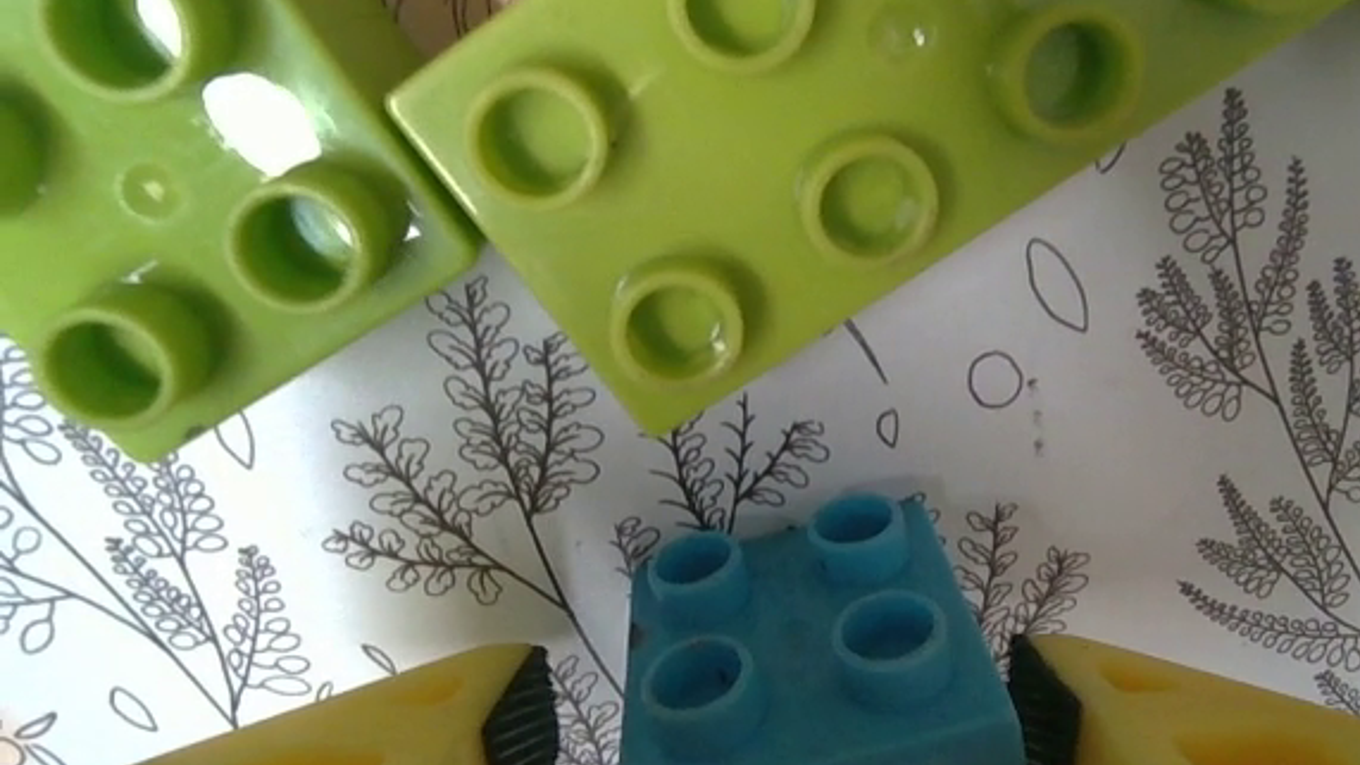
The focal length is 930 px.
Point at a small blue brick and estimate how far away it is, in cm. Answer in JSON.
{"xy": [810, 737], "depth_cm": 7.2}
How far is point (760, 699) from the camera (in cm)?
7.5
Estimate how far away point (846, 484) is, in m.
0.097
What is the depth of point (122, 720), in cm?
10.0
